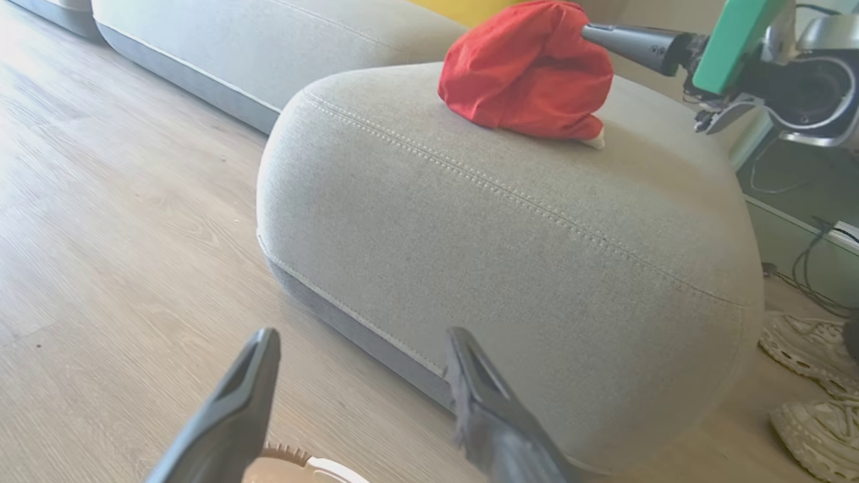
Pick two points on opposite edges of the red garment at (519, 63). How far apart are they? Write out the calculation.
True size ≈ 15.9 cm
Edge pixels: (449, 50), (611, 80)
Size in the image = √((611 − 449)² + (80 − 50)²) = 165 px
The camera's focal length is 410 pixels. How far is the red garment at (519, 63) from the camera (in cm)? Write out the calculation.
Depth = focal length × true size / size in the image = 410 × 15.9 / 165 = 39.5 cm
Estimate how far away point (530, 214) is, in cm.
37.9
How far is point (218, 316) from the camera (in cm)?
63.5
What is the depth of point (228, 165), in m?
0.981
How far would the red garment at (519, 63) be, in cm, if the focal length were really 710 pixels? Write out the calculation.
Depth = focal length × true size / size in the image = 710 × 15.9 / 165 = 68.4 cm
